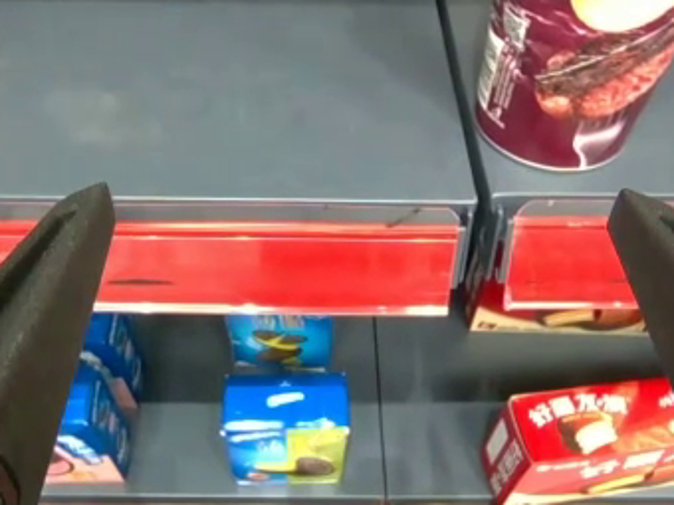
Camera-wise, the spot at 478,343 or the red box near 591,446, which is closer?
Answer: Going with the red box near 591,446.
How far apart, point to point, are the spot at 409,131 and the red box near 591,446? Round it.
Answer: roughly 14 inches
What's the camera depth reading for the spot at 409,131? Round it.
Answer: Looks like 11 inches.
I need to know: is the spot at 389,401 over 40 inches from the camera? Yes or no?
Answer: no
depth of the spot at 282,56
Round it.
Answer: It's 12 inches away.
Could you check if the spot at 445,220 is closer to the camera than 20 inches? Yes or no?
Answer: yes
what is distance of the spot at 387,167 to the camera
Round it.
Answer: It's roughly 10 inches from the lens.
